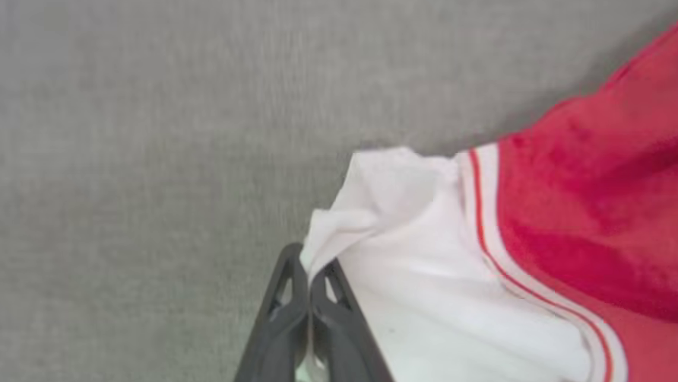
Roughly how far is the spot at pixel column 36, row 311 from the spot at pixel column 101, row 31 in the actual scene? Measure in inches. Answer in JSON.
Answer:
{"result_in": 5.9}
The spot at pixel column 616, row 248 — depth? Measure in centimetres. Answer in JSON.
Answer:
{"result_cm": 17.3}
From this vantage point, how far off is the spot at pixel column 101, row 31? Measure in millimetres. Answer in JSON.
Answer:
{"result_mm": 196}
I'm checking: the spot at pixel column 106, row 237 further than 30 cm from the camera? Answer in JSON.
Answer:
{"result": false}
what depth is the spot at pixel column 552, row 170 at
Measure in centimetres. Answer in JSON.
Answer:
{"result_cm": 18.3}
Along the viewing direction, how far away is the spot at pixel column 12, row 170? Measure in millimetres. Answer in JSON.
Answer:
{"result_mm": 175}
